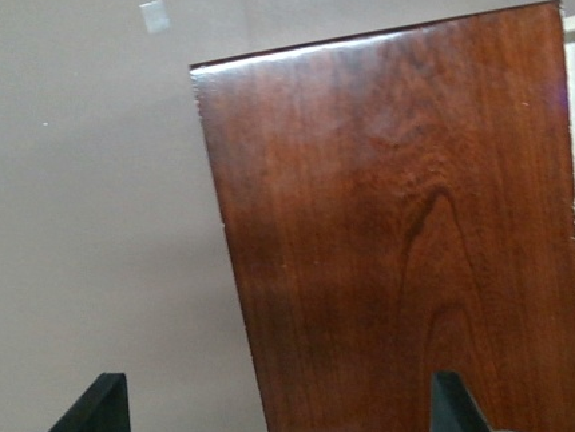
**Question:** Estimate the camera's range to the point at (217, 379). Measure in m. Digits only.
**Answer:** 0.623

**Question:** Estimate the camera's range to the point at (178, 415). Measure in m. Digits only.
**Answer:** 0.633

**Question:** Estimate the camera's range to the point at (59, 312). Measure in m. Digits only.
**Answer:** 0.604

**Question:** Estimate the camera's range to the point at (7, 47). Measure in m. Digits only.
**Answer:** 0.541

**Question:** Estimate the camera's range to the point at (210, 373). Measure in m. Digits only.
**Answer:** 0.621

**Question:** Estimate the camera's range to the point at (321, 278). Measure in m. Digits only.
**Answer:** 0.379

